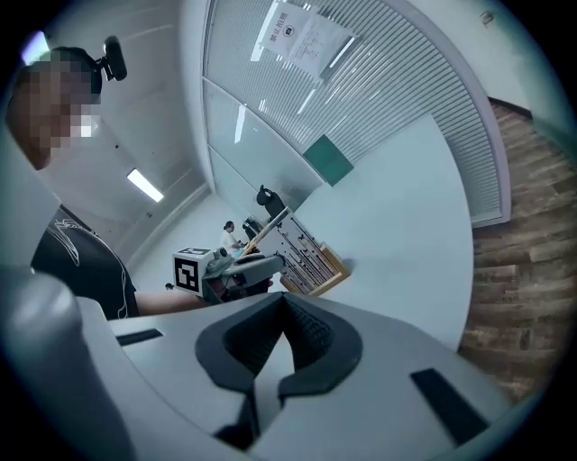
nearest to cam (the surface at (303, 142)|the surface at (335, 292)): The surface at (335, 292).
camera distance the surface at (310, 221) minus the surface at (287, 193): -98cm.
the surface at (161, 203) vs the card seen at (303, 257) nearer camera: The card seen at (303, 257).
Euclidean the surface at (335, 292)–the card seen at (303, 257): 8cm.
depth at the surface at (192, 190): 343cm.
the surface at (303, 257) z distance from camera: 23cm.
